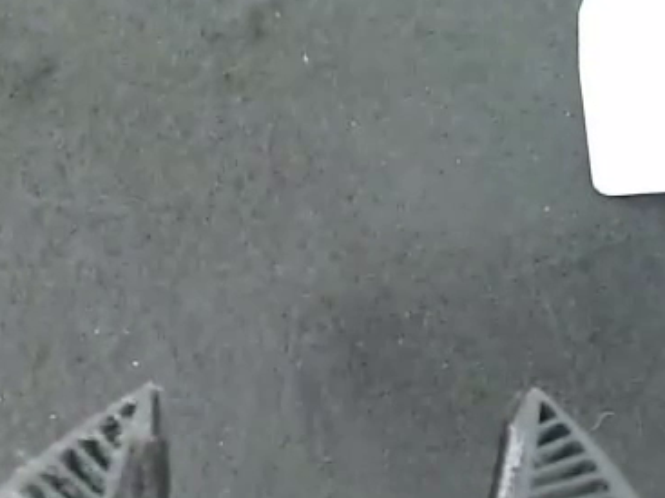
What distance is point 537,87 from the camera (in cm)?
20.1

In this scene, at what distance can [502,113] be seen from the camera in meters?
0.199

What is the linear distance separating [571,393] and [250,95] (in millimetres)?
100

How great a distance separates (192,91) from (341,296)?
6.4cm

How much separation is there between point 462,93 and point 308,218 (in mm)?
47

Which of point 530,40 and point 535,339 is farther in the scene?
point 530,40

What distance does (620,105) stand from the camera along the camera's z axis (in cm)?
18.7

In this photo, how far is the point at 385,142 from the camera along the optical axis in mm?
197

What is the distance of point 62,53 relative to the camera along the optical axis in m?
0.206

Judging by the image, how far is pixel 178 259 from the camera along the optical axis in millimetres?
188

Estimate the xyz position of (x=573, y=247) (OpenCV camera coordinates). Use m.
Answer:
(0.052, 0.000, 0.188)

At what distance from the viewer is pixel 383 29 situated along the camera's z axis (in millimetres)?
207

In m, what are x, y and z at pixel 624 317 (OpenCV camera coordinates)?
(0.061, 0.015, 0.182)

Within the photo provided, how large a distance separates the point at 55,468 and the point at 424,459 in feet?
0.287

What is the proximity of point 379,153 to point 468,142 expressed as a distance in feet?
0.067

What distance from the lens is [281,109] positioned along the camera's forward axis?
0.200m

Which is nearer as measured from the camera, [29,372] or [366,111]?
[29,372]

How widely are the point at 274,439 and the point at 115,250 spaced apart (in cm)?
5.8

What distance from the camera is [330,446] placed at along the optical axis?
174 mm

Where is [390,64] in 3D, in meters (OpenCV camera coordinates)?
(0.014, -0.044, 0.204)
